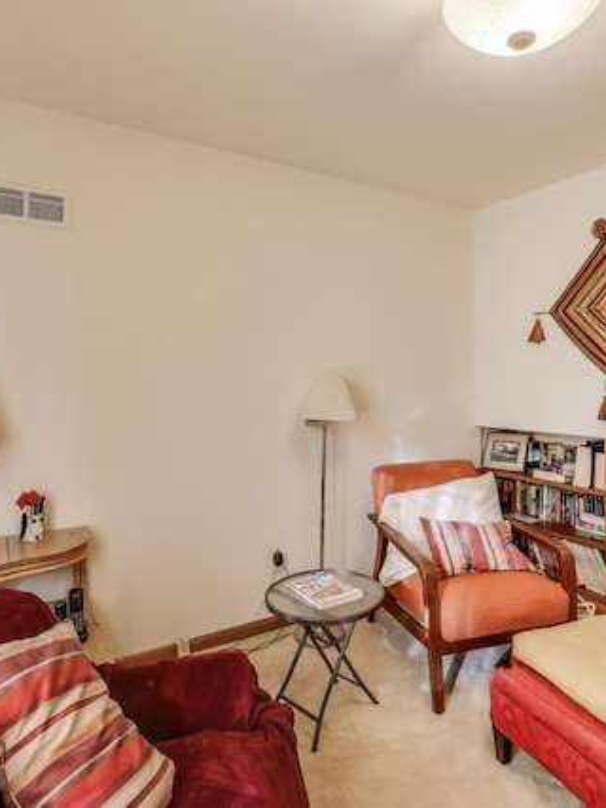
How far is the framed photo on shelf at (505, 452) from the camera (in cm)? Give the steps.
Edge pixels: (484, 452), (526, 452)
Actual size ≈ 28.3 cm
Size in pixels = 526 - 484 = 42 px
Focal length ≈ 540 px
Depth = focal length * actual size / size in pixels = 540 * 28.3 / 42 = 363.9 cm
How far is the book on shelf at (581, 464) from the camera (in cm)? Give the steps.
Edge pixels: (585, 446), (581, 487)
Actual size ≈ 24.1 cm
Size in pixels = sqrt((585 - 581)^2 + (487 - 446)^2) = 41 px
Depth = focal length * actual size / size in pixels = 540 * 24.1 / 41 = 317.4 cm
